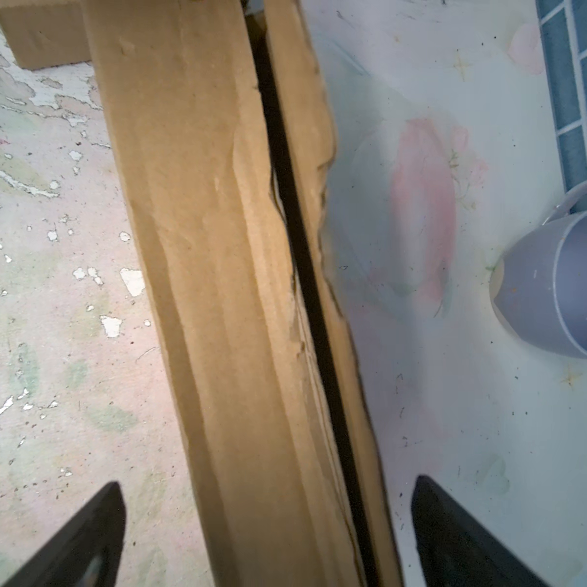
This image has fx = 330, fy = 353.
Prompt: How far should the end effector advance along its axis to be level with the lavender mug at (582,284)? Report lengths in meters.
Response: I'd say 0.233 m.

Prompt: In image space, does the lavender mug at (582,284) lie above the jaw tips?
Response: Yes.

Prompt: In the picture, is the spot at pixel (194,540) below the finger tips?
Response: Yes.

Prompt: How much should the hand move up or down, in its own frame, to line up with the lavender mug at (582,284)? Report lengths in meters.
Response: Go 0.039 m down.

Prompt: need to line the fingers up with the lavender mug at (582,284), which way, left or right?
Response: Right, judging by the image.

